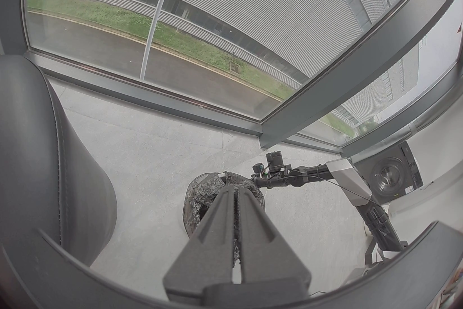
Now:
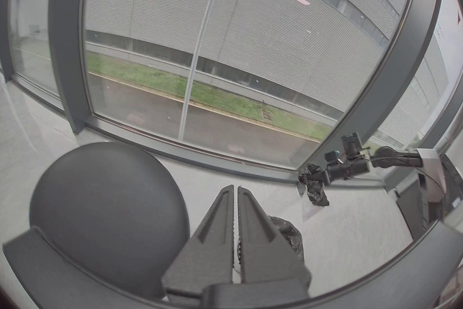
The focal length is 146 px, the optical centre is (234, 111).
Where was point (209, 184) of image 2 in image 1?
[157, 127]
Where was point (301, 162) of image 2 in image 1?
[264, 115]
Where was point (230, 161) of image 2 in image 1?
[185, 102]
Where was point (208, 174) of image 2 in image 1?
[157, 117]
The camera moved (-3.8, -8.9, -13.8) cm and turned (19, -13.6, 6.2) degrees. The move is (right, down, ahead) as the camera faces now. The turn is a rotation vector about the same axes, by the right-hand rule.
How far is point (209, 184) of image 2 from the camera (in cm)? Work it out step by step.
Match in image 1: (157, 127)
Lens distortion: too large to triangulate
Depth ≈ 71.0 cm
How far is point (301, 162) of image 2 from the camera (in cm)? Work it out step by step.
Match in image 1: (264, 115)
Lens distortion: too large to triangulate
Depth ≈ 88.6 cm
